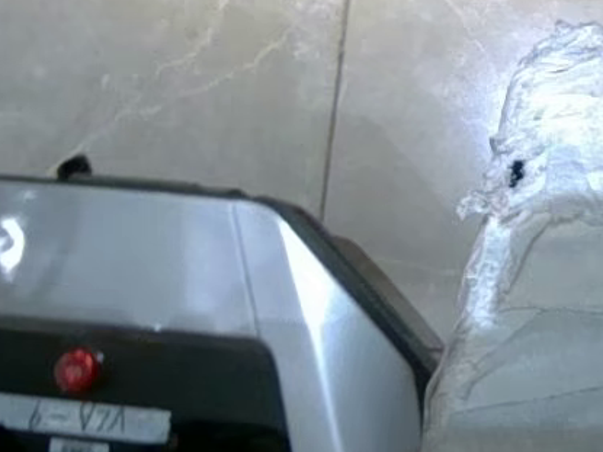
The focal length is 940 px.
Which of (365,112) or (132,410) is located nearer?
(132,410)

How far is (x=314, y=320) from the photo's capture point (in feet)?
2.078

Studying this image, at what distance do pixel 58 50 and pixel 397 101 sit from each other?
1.097 feet

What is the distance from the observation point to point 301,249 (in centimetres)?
63.8

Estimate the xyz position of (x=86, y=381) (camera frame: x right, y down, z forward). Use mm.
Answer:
(-134, 99, 675)

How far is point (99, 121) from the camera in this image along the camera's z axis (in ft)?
3.115

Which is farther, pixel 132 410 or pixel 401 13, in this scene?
pixel 401 13

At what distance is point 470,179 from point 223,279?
0.302m

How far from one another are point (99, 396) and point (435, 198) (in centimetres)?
33.3

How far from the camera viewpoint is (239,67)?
910mm

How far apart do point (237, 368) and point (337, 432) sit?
3.04 inches

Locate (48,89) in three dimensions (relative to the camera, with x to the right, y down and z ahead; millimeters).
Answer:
(-235, -134, 964)

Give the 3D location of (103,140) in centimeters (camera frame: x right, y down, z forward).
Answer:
(-18.1, -8.4, 94.8)

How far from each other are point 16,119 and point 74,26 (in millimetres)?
104

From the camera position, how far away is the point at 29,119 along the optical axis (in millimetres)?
969

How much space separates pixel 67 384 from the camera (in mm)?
680

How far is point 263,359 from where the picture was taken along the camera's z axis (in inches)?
25.22

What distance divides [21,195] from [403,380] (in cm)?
28.4

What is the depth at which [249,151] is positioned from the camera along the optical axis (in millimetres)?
906

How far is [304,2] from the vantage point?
89.1 centimetres
